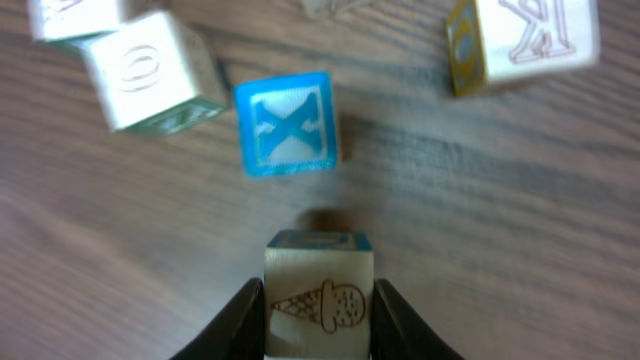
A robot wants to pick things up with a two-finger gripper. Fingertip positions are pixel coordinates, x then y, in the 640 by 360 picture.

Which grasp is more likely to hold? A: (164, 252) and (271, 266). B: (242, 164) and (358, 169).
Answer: B

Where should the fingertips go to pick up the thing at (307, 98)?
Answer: [[232, 135], [369, 125]]

